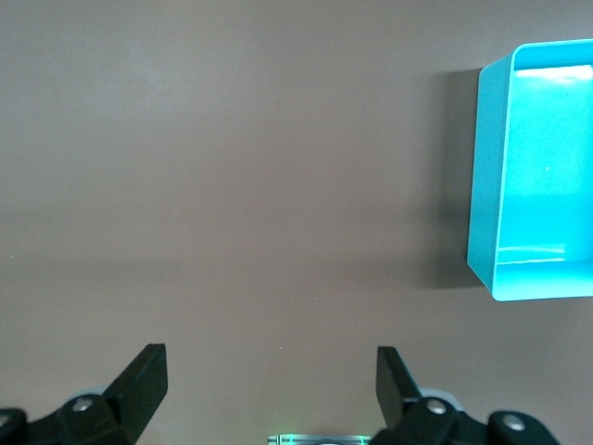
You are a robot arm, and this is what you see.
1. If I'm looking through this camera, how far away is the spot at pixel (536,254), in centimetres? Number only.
57.3
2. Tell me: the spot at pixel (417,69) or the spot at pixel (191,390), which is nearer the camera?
spot at pixel (417,69)
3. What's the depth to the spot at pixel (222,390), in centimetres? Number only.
64.4
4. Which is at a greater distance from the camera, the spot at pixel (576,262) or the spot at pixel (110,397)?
spot at pixel (576,262)
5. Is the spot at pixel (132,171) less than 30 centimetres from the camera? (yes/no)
No
